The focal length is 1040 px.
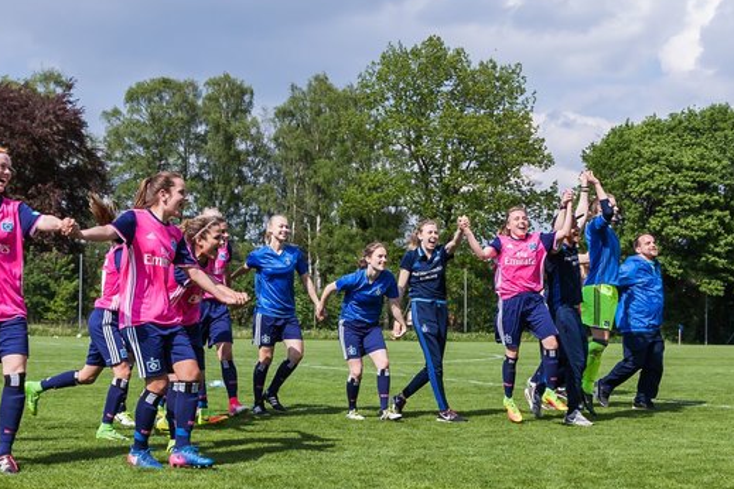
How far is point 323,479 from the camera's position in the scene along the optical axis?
6921 millimetres

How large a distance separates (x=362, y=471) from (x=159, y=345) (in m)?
1.72

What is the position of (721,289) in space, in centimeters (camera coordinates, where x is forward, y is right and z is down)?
(5583, 1754, 236)

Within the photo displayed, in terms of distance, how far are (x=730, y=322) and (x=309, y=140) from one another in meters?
27.3

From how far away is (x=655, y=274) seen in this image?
1235cm

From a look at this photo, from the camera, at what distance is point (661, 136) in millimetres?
60015

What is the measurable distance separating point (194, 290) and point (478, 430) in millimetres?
3174

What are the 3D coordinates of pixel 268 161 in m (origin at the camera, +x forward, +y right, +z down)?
(70.55, -6.78, -5.54)

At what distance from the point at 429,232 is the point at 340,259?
4957 cm

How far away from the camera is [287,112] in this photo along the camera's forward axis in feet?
228

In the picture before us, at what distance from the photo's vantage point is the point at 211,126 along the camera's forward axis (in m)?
68.8

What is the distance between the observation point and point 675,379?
1971cm

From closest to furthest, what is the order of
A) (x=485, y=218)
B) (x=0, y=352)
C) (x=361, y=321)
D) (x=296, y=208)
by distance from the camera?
(x=0, y=352) < (x=361, y=321) < (x=485, y=218) < (x=296, y=208)

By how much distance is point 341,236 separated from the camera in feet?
200

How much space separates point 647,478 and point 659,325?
19.0 ft

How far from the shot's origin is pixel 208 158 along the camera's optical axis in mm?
68957

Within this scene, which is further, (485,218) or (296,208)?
(296,208)

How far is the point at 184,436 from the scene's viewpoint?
735cm

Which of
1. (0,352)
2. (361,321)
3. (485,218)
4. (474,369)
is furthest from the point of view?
(485,218)

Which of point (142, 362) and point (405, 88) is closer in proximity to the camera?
point (142, 362)

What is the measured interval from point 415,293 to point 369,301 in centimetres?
56

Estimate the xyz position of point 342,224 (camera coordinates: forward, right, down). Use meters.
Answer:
(62.86, -1.57, -1.18)
